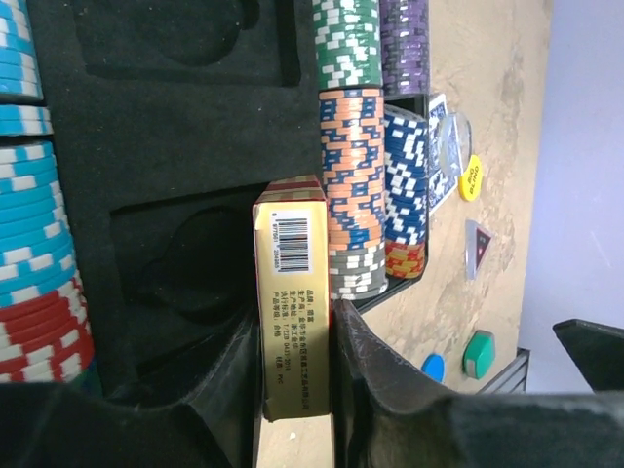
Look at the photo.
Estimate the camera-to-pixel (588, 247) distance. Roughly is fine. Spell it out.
six hundred thirty-five millimetres
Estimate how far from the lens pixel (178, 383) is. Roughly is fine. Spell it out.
seventy-six millimetres
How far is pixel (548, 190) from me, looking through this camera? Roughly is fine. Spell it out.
six hundred sixty-seven millimetres
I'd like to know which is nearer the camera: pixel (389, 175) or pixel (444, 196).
pixel (389, 175)
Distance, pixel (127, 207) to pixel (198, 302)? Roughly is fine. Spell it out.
fifty-seven millimetres
